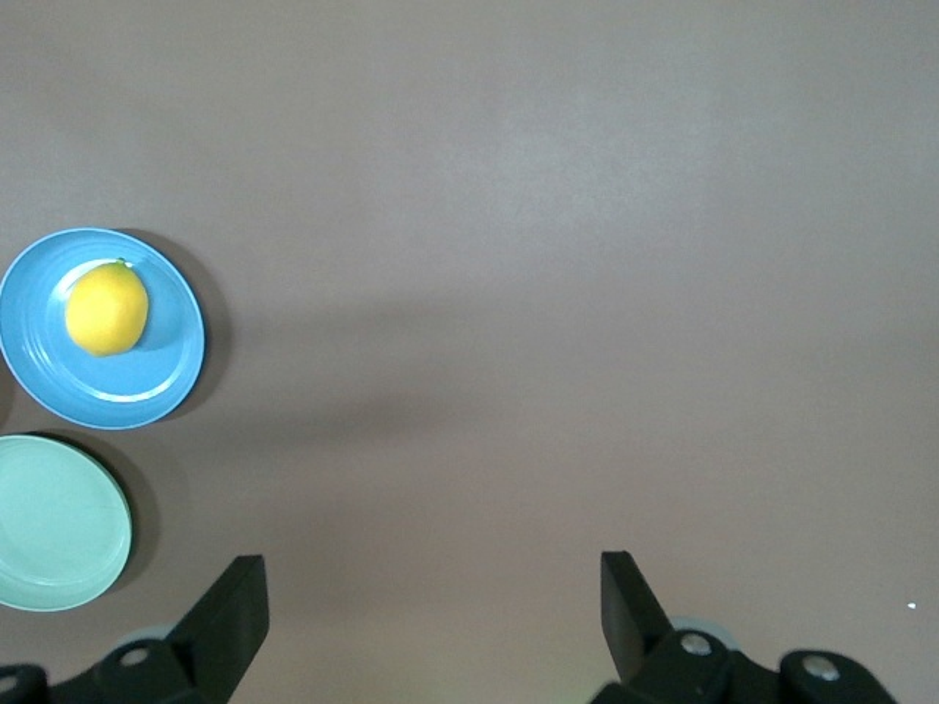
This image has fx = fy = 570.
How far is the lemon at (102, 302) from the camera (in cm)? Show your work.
Actual size ≈ 7.6 cm
Edge pixels: (87, 271), (126, 349)
Apparent size = sqrt((126 - 87)^2 + (349 - 271)^2) = 87 px
Distance = focal length * actual size / apparent size = 570 * 7.6 / 87 = 49.8 cm
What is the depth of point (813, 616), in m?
0.637
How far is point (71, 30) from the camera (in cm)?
51.6
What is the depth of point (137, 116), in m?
0.530
